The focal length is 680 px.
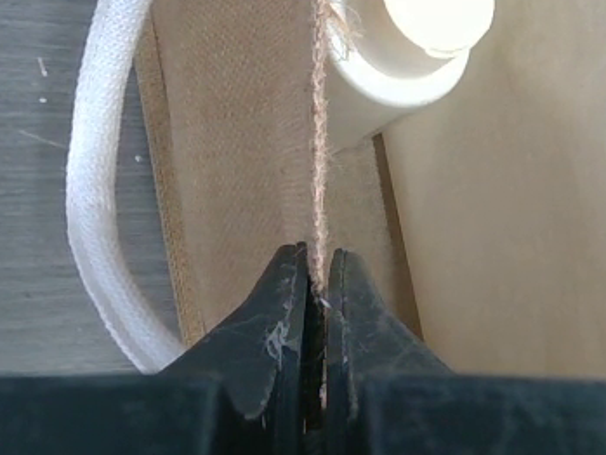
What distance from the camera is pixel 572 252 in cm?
26.6

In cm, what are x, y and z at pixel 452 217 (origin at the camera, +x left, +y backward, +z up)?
(-7.3, -33.3, 0.5)

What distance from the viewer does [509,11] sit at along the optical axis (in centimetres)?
29.4

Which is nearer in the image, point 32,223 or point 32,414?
point 32,414

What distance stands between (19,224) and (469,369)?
228mm

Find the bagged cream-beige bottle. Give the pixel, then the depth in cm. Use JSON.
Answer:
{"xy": [401, 35], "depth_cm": 23.6}

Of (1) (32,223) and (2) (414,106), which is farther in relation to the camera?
(1) (32,223)

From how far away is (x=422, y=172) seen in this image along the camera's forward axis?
0.352 metres

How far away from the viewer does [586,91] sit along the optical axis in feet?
0.864

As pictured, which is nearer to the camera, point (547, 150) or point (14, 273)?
point (547, 150)

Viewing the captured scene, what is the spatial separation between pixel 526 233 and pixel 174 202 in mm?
170

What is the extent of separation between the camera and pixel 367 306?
0.106 metres

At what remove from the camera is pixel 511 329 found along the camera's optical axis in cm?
29.8

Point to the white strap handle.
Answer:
[106,132]

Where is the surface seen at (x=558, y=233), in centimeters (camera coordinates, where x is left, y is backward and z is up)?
(-10.4, -27.3, -0.2)

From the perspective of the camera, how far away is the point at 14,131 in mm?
338

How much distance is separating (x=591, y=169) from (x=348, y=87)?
3.95 inches

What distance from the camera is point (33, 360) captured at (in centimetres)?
33.6

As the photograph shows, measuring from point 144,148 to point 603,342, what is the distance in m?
0.236
